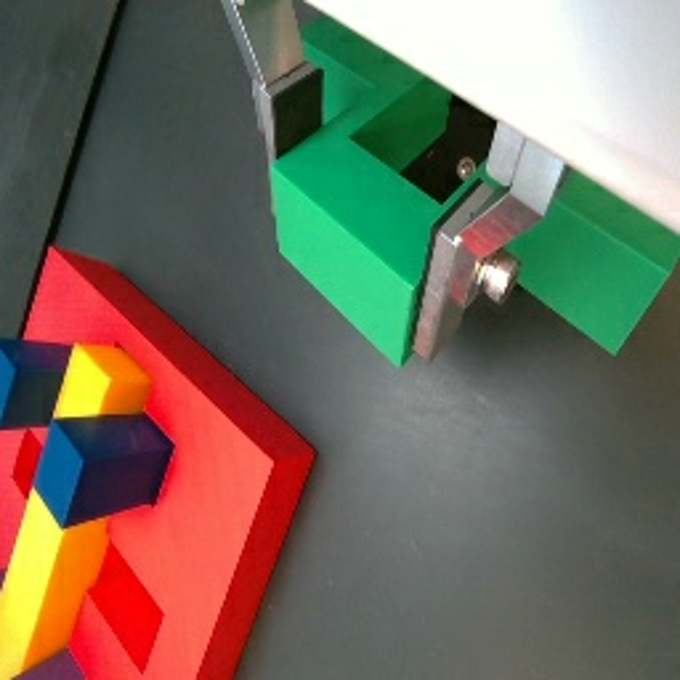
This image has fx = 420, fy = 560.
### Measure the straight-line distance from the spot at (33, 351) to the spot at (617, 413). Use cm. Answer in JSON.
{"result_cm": 32.5}

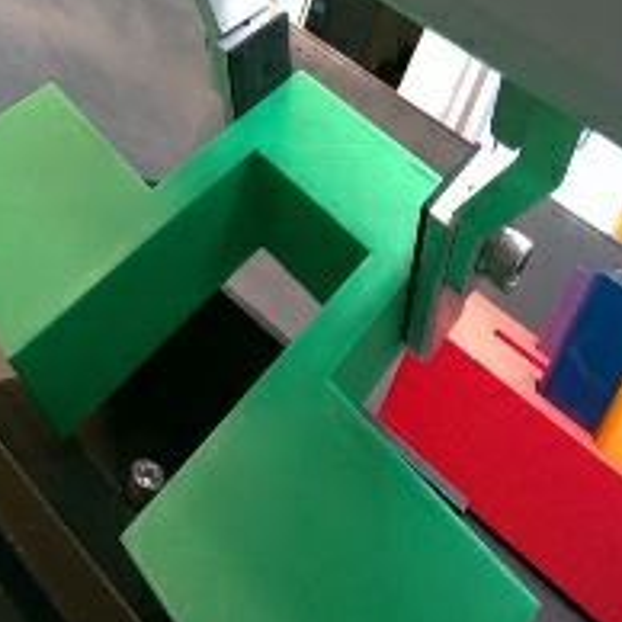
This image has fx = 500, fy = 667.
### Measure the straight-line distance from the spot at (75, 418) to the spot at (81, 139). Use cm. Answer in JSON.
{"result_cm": 5.4}

